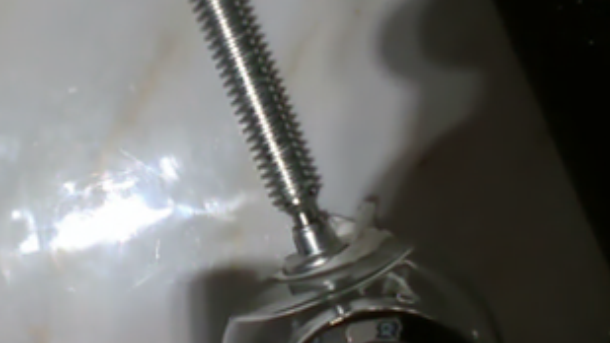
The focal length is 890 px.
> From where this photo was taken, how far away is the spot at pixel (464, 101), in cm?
Roughly 29.0 cm.
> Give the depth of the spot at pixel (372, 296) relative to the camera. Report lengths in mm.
Somewhere near 223 mm.
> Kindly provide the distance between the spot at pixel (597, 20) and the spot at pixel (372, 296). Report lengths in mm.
Approximately 119 mm.
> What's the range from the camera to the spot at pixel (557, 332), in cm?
About 29.5 cm from the camera.
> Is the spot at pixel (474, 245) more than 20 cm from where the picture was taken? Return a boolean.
true
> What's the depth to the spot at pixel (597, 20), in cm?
Maybe 28.2 cm.
